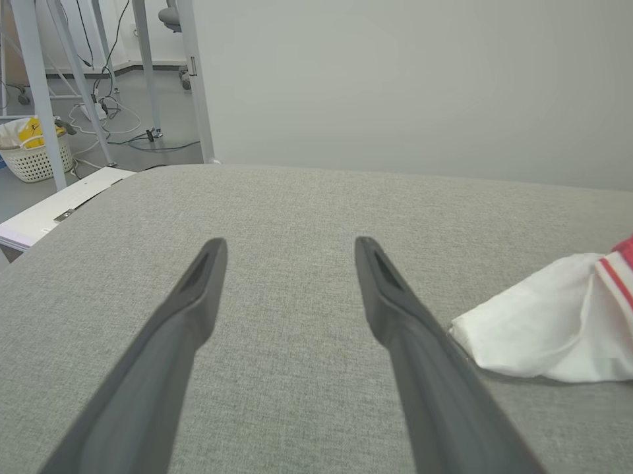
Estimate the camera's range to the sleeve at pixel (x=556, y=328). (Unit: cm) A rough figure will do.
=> The depth of the sleeve at pixel (x=556, y=328) is 20 cm.
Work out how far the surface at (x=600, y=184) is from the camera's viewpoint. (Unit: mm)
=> In camera coordinates, the surface at (x=600, y=184) has a depth of 634 mm.
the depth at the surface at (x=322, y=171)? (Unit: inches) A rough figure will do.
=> The depth of the surface at (x=322, y=171) is 16 in.
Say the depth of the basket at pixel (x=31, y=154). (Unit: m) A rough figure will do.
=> The estimated depth of the basket at pixel (x=31, y=154) from the camera is 1.04 m.
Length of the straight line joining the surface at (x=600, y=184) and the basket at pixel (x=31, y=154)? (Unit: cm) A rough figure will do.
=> The actual distance between the surface at (x=600, y=184) and the basket at pixel (x=31, y=154) is close to 163 cm.
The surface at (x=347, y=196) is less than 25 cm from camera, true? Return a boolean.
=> false
